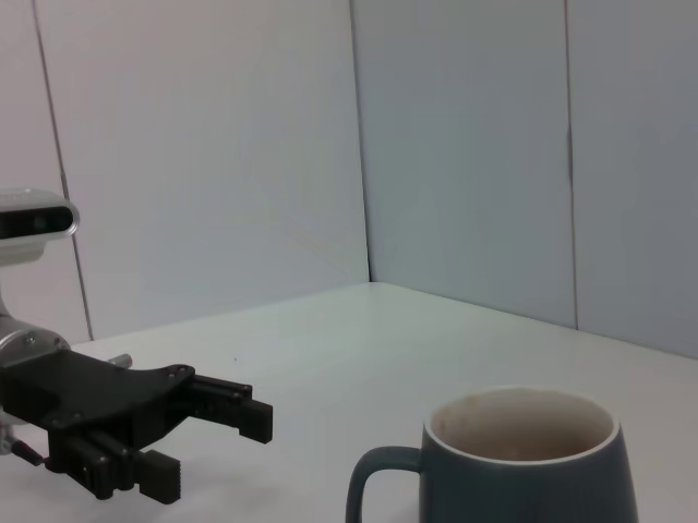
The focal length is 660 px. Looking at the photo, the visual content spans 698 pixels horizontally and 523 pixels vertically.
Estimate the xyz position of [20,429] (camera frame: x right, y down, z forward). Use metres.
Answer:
(-0.268, 0.133, 0.531)

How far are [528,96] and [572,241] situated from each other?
15.4 centimetres

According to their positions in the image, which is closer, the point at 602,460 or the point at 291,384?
the point at 602,460

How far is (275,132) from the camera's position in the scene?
88.8cm

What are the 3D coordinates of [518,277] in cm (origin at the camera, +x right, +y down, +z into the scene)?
(17.8, 1.6, 72.8)

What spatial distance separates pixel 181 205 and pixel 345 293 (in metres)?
0.25

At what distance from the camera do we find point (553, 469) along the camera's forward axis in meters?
0.24

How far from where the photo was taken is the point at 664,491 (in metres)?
0.37

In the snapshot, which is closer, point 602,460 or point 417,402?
point 602,460

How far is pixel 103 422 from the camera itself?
32.8 centimetres

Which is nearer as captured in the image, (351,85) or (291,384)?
(291,384)

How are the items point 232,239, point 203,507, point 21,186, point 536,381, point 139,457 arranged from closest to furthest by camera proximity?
point 139,457, point 203,507, point 536,381, point 21,186, point 232,239

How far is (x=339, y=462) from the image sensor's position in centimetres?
43.1

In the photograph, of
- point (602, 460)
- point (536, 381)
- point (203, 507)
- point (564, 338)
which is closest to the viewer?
point (602, 460)

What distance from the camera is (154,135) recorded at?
0.81 metres

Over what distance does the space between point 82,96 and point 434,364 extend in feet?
1.66

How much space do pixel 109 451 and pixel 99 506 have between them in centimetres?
11.3

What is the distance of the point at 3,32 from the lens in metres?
0.72

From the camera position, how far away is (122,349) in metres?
0.75

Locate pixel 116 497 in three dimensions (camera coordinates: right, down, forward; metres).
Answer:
(-0.149, 0.145, 0.413)

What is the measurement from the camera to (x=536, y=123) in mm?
672

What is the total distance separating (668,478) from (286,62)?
69.3cm

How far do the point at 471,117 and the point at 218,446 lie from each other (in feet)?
1.53
